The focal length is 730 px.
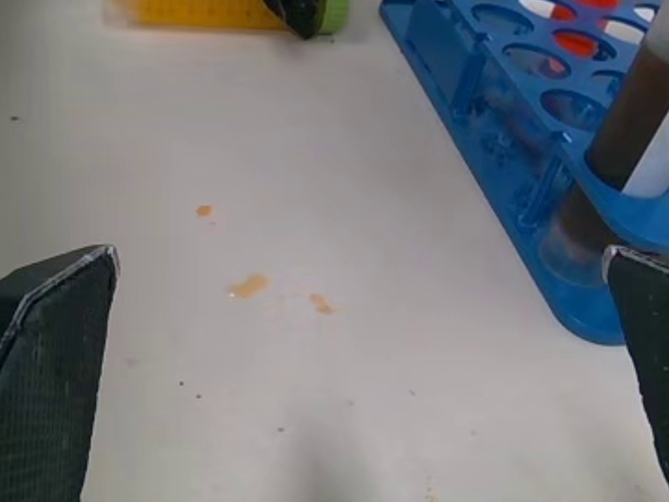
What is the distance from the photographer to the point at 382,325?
23.0 cm

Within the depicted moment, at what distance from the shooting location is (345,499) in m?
0.184

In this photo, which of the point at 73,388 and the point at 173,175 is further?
the point at 173,175

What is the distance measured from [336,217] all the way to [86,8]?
0.177 m

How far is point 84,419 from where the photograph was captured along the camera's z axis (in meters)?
0.086

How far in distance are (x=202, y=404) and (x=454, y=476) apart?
69mm

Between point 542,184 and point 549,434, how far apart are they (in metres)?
0.090

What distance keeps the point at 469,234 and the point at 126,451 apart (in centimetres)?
14.8

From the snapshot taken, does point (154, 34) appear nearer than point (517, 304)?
No

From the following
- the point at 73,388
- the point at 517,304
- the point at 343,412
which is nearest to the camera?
the point at 73,388

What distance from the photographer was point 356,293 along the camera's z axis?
23.7cm

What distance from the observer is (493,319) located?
0.793 feet

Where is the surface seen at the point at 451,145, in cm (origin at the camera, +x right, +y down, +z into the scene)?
(4.9, -4.5, 31.5)

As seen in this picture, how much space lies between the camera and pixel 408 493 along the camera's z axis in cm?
18.8

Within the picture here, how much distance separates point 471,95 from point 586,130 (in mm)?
61

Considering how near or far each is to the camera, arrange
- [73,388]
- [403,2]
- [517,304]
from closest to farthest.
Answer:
1. [73,388]
2. [517,304]
3. [403,2]

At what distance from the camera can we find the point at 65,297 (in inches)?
3.15

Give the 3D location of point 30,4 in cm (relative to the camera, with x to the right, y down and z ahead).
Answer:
(-14.3, -11.6, 33.4)

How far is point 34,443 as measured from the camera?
0.071 meters

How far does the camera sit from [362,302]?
0.235m

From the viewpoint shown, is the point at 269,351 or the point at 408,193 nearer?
the point at 269,351

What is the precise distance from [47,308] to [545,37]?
0.282 metres

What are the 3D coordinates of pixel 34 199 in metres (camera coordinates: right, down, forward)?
(-0.101, -0.017, 0.240)
